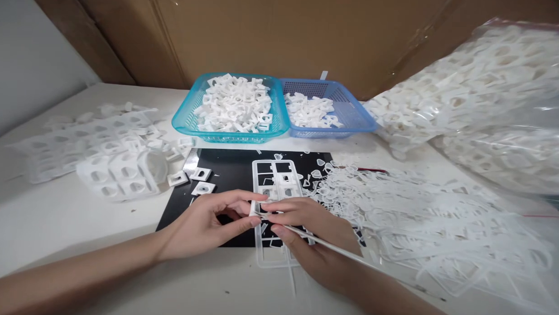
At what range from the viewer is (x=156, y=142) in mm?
247

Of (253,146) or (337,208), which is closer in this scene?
(337,208)

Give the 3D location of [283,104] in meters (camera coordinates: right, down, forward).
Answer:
(0.007, -0.156, 0.307)

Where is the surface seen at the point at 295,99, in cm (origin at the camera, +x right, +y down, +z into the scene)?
(4.5, -21.9, 40.5)

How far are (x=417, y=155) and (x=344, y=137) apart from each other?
0.168m

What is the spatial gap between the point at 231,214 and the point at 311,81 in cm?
48.4

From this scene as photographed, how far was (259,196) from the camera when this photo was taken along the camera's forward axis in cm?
18.3

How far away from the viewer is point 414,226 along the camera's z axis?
24.3 cm

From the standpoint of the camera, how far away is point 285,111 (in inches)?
11.45

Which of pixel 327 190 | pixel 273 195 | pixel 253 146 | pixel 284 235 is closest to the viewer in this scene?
pixel 284 235

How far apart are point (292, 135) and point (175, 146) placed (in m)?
0.253

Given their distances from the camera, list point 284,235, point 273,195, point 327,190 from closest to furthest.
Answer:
point 284,235, point 273,195, point 327,190

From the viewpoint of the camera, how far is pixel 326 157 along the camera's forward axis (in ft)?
1.036

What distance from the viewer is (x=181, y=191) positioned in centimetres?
21.9

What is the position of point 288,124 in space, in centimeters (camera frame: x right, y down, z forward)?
(1.5, -8.3, 26.8)

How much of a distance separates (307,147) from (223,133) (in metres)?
0.185

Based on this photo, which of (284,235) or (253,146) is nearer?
(284,235)

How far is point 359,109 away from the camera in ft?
1.171

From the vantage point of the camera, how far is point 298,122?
13.02 inches

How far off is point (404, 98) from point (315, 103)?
0.589 feet

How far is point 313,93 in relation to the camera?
1.446ft

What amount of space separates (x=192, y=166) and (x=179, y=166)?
0.074 ft
